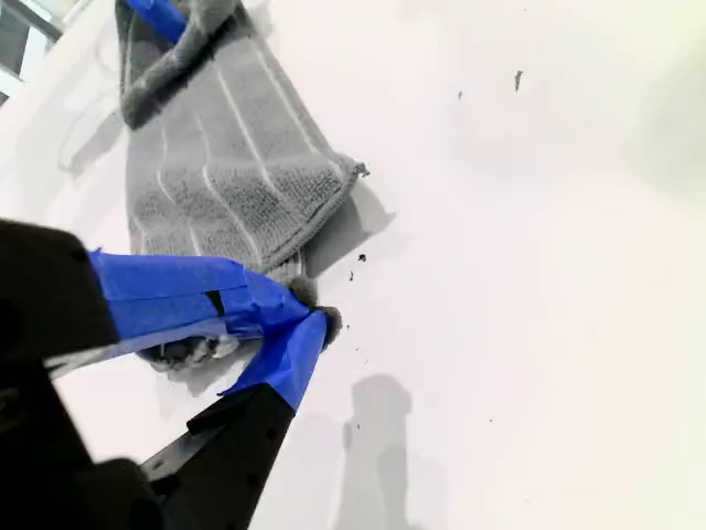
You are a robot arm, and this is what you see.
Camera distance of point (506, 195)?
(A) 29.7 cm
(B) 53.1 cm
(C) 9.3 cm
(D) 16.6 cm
(D) 16.6 cm

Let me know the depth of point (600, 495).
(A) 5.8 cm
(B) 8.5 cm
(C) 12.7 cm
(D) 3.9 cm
(C) 12.7 cm

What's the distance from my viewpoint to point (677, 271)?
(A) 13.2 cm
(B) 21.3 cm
(A) 13.2 cm

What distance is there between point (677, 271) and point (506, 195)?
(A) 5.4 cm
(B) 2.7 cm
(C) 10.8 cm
(A) 5.4 cm

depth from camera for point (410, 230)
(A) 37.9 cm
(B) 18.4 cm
(B) 18.4 cm

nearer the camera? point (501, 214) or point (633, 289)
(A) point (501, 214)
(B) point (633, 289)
(B) point (633, 289)

